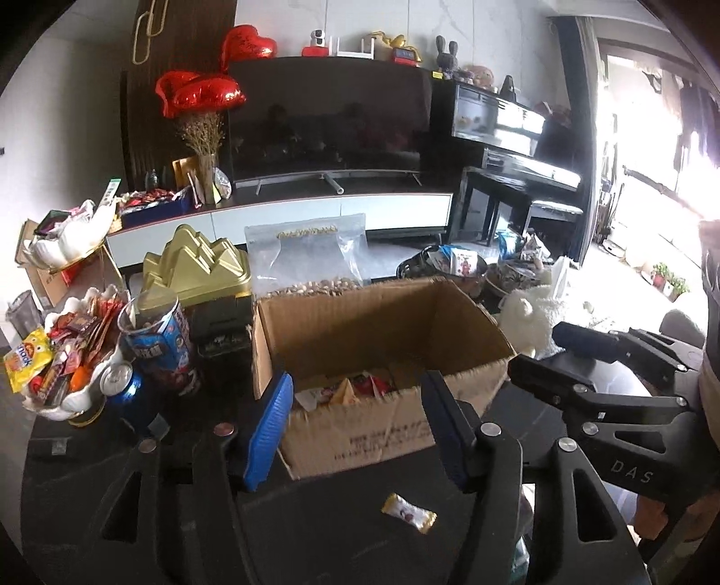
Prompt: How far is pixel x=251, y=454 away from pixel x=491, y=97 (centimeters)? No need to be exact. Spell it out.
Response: Two hundred one centimetres

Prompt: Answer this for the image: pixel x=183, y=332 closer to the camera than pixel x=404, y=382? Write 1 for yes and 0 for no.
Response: 1

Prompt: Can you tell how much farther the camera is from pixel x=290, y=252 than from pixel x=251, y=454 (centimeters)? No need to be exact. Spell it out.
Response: Thirty-seven centimetres

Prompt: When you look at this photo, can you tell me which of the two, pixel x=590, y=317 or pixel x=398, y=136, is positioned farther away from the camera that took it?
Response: Pixel x=398, y=136

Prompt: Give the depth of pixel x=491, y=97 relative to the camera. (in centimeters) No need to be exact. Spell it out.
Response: One hundred twenty-three centimetres

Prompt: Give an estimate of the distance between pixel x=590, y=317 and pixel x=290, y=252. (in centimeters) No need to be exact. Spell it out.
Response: Sixty-one centimetres

